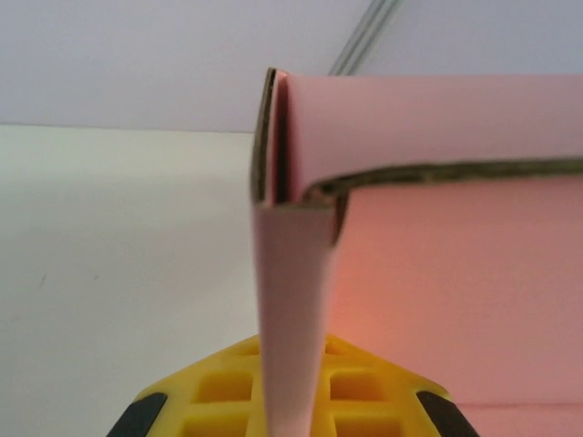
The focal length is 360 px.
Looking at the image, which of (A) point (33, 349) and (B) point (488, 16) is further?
(B) point (488, 16)

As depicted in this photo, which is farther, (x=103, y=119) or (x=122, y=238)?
(x=103, y=119)

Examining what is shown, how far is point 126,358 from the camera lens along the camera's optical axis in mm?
290

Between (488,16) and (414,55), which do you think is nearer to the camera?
(488,16)

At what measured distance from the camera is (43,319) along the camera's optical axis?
0.920 feet

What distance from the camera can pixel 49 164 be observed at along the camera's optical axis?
1.310 ft

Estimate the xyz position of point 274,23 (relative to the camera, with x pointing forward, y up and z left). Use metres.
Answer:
(0.533, 0.293, 0.020)

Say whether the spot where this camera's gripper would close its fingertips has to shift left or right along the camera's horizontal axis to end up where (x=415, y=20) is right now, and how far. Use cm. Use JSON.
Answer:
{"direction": "right", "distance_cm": 22.1}

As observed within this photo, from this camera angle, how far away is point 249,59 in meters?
0.558

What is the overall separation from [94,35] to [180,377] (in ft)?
1.464

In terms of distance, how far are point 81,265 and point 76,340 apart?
0.248 ft

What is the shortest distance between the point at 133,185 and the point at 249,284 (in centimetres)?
19.0

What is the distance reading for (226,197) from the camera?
0.521 metres

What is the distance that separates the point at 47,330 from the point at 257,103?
1.626 feet

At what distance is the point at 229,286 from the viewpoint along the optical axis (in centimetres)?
40.1

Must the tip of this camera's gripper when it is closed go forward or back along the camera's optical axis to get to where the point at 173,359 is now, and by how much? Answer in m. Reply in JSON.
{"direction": "forward", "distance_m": 0.216}

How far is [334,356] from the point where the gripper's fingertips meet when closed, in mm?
19

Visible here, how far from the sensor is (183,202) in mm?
466

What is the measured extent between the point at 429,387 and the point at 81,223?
0.383 metres

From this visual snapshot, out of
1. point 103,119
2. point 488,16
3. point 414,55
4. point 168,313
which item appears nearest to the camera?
point 168,313

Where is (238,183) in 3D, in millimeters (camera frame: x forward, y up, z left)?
(562, 55, 78)

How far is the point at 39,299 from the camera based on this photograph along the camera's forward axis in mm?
290

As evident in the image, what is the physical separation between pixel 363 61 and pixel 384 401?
72.3 cm

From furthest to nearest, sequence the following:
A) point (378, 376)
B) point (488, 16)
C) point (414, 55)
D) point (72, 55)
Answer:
point (414, 55), point (488, 16), point (72, 55), point (378, 376)

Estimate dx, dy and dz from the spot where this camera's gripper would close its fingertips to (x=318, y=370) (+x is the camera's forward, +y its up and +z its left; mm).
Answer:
(-24, 5, -4)

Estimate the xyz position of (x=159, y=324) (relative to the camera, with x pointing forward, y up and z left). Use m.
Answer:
(0.326, -0.097, 0.118)

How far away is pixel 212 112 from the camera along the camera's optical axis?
0.596 m
